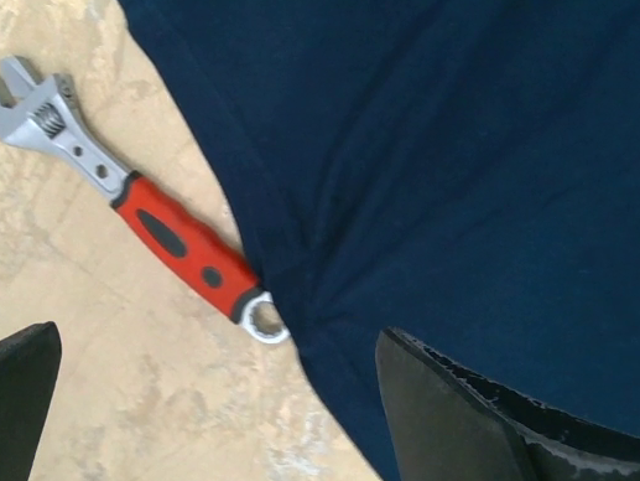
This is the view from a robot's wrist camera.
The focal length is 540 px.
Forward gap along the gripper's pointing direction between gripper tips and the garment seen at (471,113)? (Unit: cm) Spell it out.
thirteen centimetres

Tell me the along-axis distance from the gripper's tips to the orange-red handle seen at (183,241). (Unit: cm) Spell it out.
thirteen centimetres

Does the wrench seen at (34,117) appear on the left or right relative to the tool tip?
left

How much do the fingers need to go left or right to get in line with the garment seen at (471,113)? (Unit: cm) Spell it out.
right: eleven centimetres

